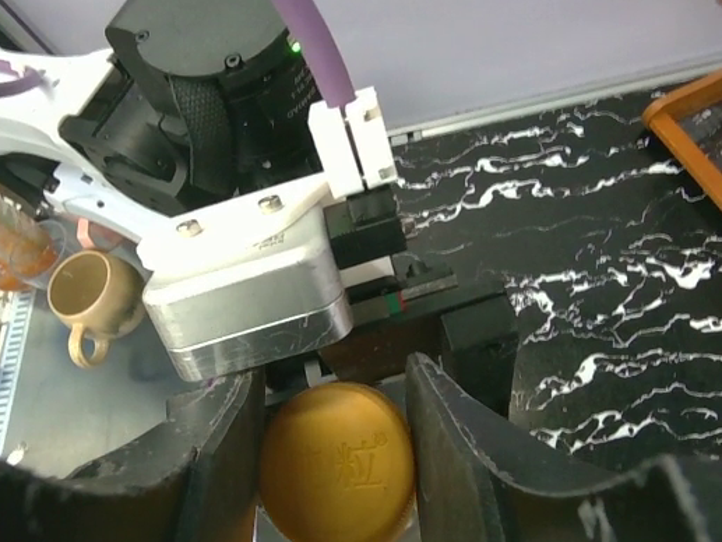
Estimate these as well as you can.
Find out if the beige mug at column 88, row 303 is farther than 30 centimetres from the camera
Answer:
yes
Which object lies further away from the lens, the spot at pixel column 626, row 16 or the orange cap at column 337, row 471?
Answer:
the spot at pixel column 626, row 16
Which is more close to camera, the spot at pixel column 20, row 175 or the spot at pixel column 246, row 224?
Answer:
the spot at pixel column 246, row 224
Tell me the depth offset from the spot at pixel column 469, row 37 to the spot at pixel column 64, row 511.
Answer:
roughly -60.1 centimetres
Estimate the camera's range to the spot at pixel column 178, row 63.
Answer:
roughly 16.3 centimetres
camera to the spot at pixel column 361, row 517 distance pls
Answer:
roughly 11.6 centimetres
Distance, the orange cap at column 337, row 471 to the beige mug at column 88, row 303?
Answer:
roughly 61.6 centimetres
